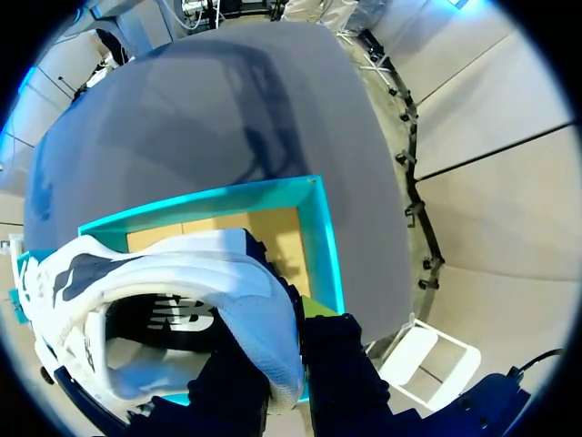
Operator: Report the point-to-point distance between the white shoe @ (x=174, y=283) and the spot at pixel (x=449, y=188).
Robot: About 127.7 cm
Operator: closer to camera: the spot at pixel (x=310, y=89) or the white shoe @ (x=174, y=283)?
Robot: The white shoe @ (x=174, y=283)
Operator: Distance of the spot at pixel (x=411, y=138) from the lens?
Robot: About 127.9 cm
Operator: Am I right that the spot at pixel (x=312, y=166) is closer to the camera than the spot at pixel (x=449, y=188), or not? Yes or no?
Robot: Yes
